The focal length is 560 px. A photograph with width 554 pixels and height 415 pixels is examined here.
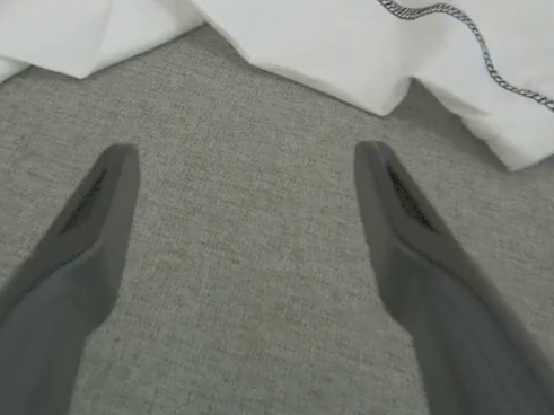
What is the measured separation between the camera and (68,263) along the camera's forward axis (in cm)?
8.1

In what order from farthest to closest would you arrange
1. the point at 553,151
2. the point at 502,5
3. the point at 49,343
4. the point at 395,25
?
1. the point at 502,5
2. the point at 395,25
3. the point at 553,151
4. the point at 49,343

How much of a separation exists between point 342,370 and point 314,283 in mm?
25

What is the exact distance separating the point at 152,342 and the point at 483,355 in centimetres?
10.0

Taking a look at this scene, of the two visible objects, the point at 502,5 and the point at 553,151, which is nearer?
the point at 553,151

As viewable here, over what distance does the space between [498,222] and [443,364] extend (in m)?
0.134

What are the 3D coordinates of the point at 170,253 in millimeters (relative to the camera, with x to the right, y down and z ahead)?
(-31, 13, 164)

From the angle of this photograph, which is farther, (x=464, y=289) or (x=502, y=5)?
(x=502, y=5)

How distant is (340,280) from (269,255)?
22 mm

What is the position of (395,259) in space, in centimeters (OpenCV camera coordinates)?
(1.7, 0.7, 8.6)

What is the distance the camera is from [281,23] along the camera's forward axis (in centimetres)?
22.6

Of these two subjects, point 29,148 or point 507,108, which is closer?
point 29,148

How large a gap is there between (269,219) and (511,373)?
0.114 meters

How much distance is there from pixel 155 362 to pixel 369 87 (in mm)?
131

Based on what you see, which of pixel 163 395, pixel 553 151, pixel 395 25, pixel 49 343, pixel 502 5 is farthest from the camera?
pixel 502 5

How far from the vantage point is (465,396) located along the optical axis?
6.8 centimetres

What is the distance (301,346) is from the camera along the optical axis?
158 mm

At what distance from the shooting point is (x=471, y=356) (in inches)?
2.75

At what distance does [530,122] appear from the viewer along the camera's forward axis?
0.693 feet

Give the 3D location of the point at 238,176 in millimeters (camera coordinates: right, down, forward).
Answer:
(-13, -11, 184)

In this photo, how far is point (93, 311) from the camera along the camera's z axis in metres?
0.086

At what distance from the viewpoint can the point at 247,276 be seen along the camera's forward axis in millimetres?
165

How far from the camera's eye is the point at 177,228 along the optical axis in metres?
0.169
